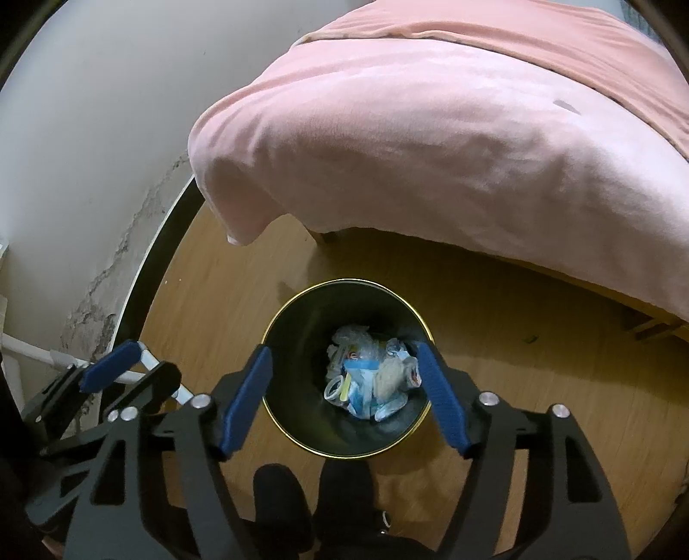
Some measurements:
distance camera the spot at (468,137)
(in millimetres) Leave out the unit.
183
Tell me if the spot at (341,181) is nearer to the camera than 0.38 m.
yes
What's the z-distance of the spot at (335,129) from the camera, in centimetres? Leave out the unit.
21.5
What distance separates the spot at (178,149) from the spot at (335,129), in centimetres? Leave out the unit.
87.2
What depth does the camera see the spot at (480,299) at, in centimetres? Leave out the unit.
52.8
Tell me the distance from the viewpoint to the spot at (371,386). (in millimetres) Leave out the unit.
442
